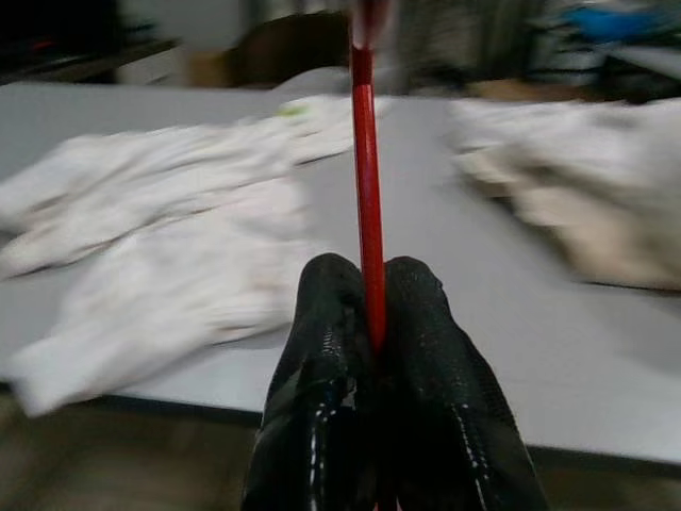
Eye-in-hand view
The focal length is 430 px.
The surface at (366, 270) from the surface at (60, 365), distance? 0.223 meters
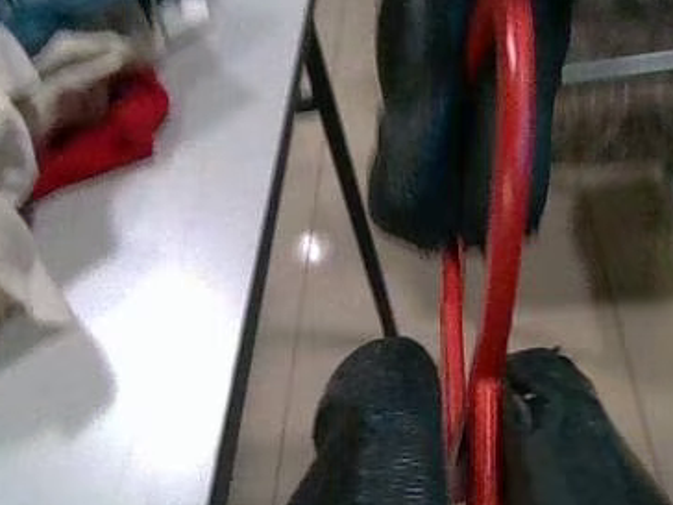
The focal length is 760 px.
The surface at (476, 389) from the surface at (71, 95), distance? 0.484 meters
